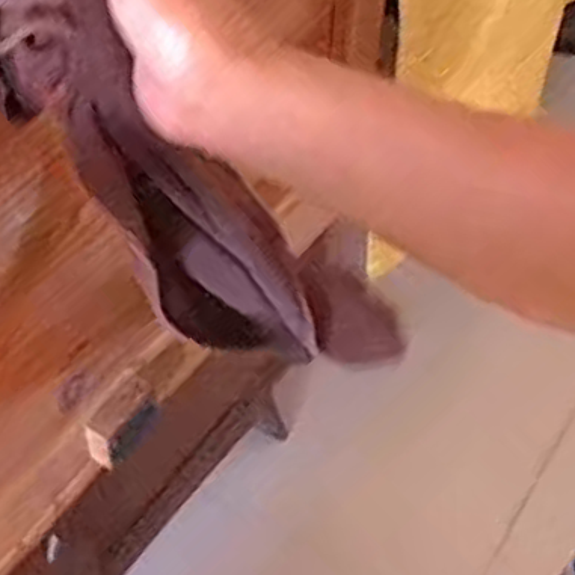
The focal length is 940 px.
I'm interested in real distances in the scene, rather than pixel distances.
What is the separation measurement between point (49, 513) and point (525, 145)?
0.45 m

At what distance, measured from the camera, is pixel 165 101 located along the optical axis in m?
0.35

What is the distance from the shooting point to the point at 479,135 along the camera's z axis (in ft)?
1.13

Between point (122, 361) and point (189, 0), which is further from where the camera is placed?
point (122, 361)

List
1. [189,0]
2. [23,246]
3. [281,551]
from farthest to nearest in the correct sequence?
[281,551] > [23,246] > [189,0]

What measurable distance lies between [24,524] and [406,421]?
679mm

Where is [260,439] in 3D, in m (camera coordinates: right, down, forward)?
(-0.037, 0.197, 1.228)

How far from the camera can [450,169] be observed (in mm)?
350

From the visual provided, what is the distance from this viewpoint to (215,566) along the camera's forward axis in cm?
120.3

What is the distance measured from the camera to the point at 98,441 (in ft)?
2.13

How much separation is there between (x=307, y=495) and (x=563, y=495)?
1.018 feet

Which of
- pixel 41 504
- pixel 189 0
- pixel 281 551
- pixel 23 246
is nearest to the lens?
pixel 189 0

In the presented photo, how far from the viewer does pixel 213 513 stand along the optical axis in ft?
3.98

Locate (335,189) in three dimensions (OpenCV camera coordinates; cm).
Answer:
(1.8, -3.8, 36.1)

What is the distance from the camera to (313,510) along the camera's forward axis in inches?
48.68

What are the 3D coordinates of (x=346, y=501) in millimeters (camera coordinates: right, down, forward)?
(73, 276, 1239)

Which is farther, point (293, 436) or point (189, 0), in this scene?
point (293, 436)

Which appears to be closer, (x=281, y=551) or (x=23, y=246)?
(x=23, y=246)

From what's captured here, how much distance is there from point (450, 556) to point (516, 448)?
0.526 ft

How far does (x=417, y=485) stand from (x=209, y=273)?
755 mm

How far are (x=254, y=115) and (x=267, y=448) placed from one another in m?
0.93

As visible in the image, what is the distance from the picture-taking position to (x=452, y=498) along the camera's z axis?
123.1cm

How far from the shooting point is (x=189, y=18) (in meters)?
0.33
